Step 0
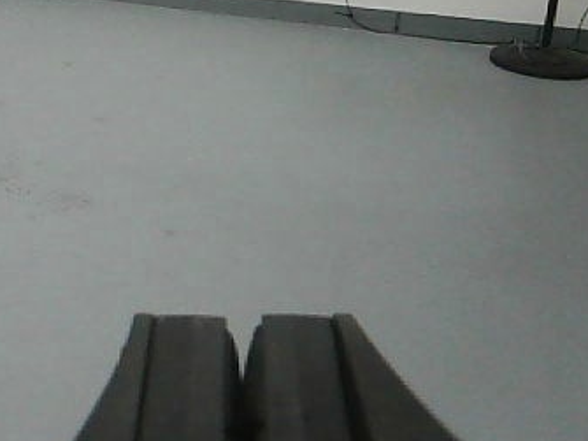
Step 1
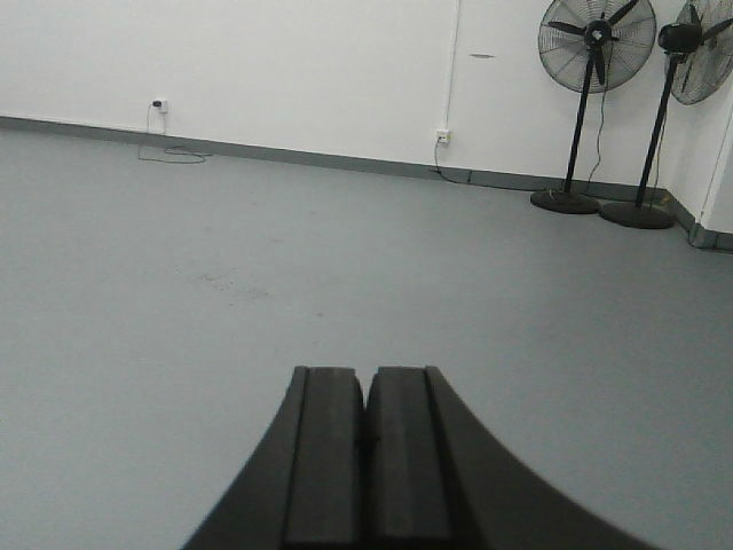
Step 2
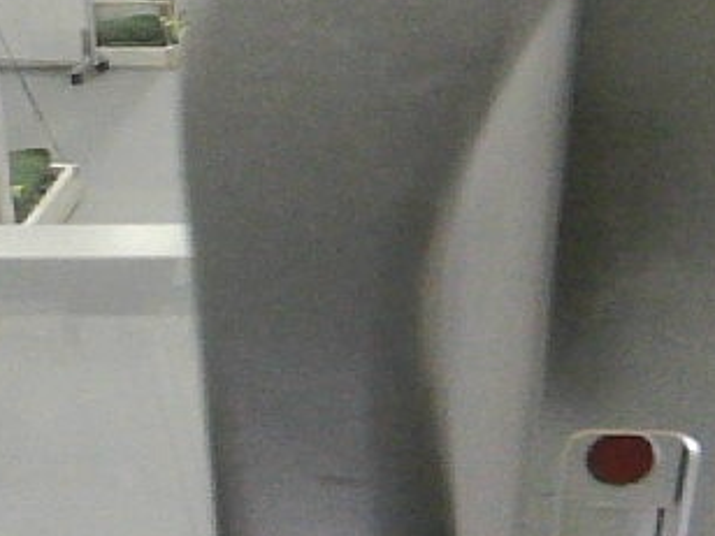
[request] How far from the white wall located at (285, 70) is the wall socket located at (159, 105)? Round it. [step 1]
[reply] It's about 1.0 m.
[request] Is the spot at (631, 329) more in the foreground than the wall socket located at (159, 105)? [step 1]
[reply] yes
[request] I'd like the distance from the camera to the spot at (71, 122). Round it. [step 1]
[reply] It's roughly 4.4 m from the lens.
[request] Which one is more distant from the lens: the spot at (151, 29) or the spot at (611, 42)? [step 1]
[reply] The spot at (151, 29).
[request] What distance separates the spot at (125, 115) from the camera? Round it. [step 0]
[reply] 2.7 m, roughly.
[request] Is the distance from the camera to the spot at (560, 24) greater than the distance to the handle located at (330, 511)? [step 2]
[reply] yes
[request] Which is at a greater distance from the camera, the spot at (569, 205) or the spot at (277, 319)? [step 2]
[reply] It's the spot at (569, 205).
